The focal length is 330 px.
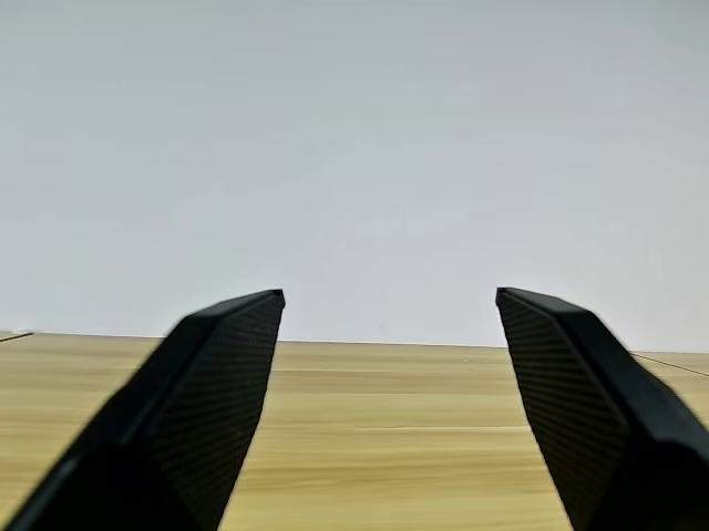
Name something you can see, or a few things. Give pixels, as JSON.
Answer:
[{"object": "pale wall", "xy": [355, 144]}]

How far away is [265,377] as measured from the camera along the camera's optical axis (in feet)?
0.30

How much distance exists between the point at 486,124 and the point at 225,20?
0.53 metres

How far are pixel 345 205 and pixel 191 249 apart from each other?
324 mm

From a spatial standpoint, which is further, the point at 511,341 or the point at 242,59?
the point at 242,59

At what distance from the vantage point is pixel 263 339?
8.8 cm

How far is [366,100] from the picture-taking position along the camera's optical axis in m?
0.65

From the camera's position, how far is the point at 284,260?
0.69 metres

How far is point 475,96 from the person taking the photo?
0.67m

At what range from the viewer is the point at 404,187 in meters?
0.69

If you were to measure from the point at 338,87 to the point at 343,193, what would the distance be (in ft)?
0.64

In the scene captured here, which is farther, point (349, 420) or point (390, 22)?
point (390, 22)

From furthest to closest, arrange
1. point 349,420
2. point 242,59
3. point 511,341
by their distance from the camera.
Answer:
point 242,59 → point 349,420 → point 511,341

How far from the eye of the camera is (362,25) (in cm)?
62.8

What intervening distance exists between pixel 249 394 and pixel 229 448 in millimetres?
13

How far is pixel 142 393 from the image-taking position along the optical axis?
2.04 inches

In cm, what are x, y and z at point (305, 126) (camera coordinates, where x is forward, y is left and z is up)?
(64.8, 11.0, 30.2)

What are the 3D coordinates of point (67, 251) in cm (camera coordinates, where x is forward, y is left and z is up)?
(65.1, 57.4, 6.0)
